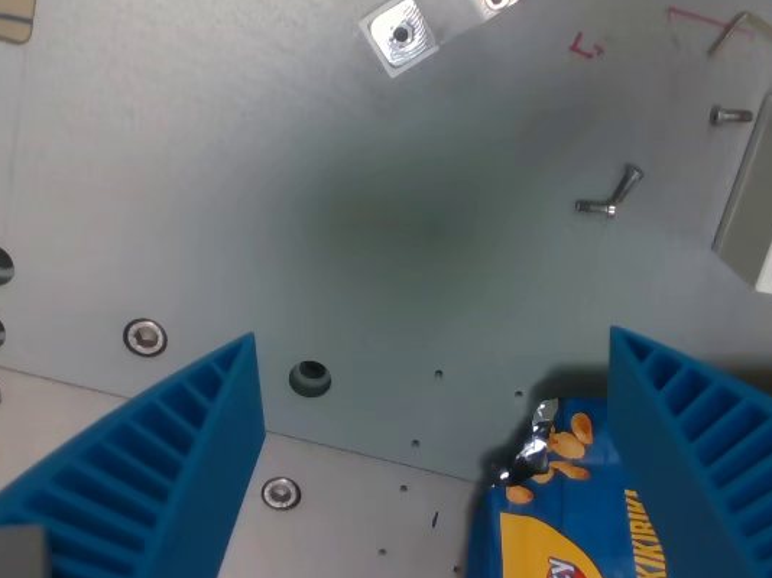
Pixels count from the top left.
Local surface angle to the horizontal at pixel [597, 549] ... 52°
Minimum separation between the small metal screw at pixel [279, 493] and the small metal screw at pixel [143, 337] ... 3.1 inches
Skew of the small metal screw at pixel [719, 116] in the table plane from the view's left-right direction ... 1°
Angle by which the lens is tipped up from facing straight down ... 24°
